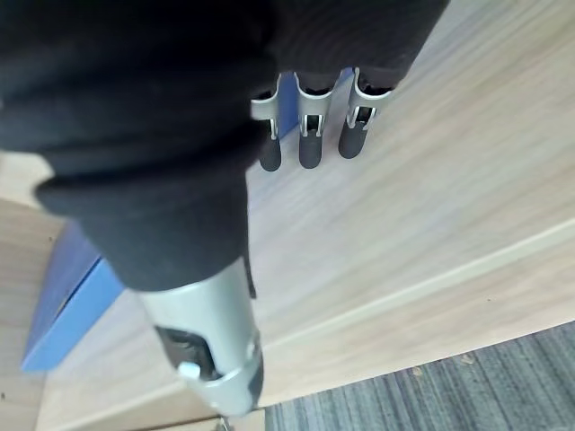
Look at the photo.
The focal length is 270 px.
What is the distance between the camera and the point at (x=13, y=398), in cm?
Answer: Approx. 34.7 cm.
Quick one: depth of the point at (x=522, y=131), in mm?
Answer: Approx. 102 mm.
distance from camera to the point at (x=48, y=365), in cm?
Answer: Approx. 36.4 cm.
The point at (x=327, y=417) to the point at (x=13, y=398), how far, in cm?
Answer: Approx. 52.0 cm.
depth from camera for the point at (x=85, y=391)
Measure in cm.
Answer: Approx. 31.1 cm.
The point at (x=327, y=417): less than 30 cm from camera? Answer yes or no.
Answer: No.
